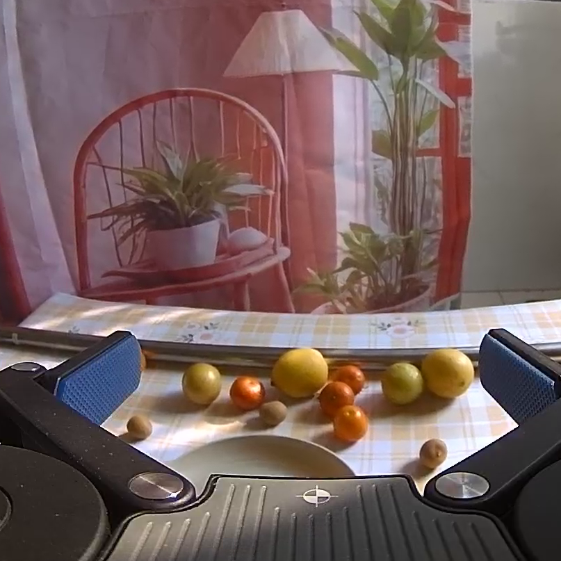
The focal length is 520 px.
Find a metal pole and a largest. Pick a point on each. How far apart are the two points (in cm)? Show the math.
Metal pole: at (223, 352), depth ~ 62.6 cm
Largest: at (300, 372), depth ~ 55.8 cm
Gap across the image ~ 9.8 cm
Depth gap = 62.6 - 55.8 = 6.8 cm
Distance = sqrt(gap across the image**2 + depth gap**2) = sqrt(9.8**2 + 6.8**2) = 11.9 cm
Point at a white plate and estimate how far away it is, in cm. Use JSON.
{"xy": [264, 456], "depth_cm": 47.4}
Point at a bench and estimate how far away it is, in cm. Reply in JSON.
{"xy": [542, 324], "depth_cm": 67.6}
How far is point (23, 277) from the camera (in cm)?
83.1
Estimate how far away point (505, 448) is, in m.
0.066
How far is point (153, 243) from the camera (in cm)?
93.4
